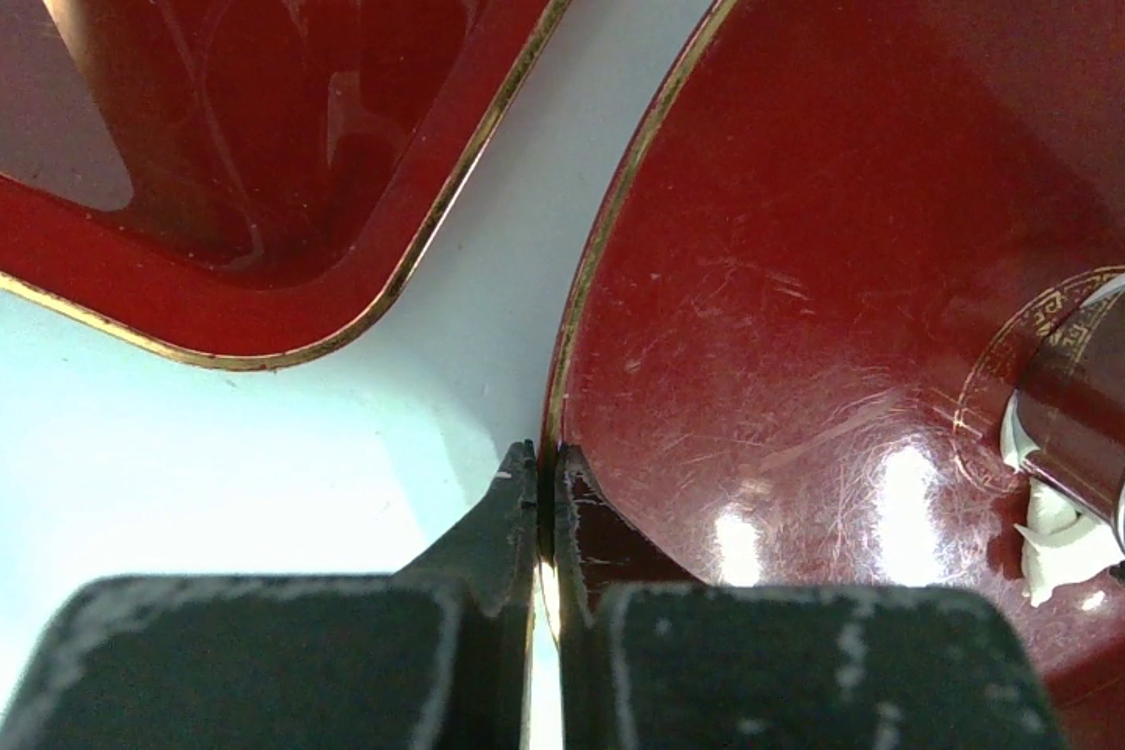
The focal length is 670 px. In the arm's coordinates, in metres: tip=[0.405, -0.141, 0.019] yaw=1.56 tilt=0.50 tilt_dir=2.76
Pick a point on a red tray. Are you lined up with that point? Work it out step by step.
Red tray: at (182, 163)
Going straight down, the gripper lands at: (546, 450)
Gap right in the picture ≈ -0.064 m
Gap up in the picture ≈ 0.065 m
Picture right, in the arm's axes = (cos(yaw), sin(yaw)) = (cos(1.56), sin(1.56)) = (0.011, 1.000)
Picture up, in the arm's axes = (-sin(yaw), cos(yaw)) = (-1.000, 0.011)
Move = gap right · picture right + gap up · picture up = -0.064 · (0.011, 1.000) + 0.065 · (-1.000, 0.011) = (-0.066, -0.063) m
Target = tip + move = (0.405, -0.141) + (-0.066, -0.063) = (0.339, -0.204) m
Distance to move = √((-0.066)² + (-0.063)²) = 0.091 m
Lined up (within 0.02 m)? 0.091 ≥ 0.02, so no
